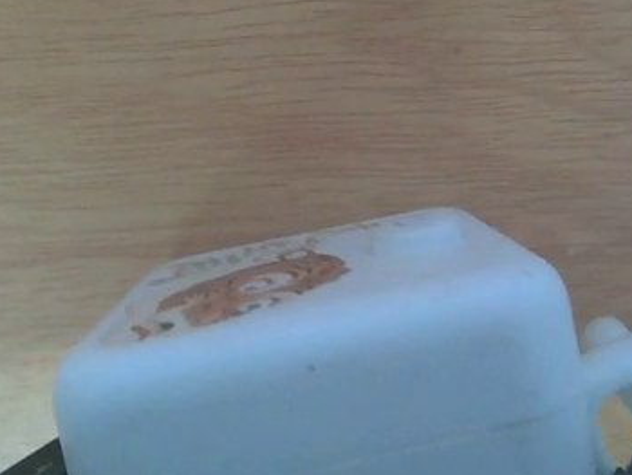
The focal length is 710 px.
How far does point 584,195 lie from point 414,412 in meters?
0.071

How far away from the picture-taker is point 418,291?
7.5 cm

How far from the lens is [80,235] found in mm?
126

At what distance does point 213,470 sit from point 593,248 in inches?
3.32

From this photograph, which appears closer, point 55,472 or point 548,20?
point 55,472

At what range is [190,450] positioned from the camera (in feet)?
0.241

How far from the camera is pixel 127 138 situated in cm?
12.3

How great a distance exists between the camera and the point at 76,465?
0.075 meters

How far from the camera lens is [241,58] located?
121mm

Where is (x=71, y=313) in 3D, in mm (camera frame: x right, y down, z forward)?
(-43, 13, 128)

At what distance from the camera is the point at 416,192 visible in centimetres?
12.5

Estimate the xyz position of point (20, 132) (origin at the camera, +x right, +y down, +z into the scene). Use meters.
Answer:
(-0.050, -0.018, 0.123)

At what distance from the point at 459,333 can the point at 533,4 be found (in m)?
0.074

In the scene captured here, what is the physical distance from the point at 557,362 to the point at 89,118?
0.087 m

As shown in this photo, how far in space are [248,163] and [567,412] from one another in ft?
0.231

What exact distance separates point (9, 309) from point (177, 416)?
0.068 meters

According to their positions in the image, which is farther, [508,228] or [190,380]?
[508,228]

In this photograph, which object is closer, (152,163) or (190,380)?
(190,380)

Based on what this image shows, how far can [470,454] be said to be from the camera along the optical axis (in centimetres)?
7.4

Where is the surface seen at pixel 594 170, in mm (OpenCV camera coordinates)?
(51, -12, 125)

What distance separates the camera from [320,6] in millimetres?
120
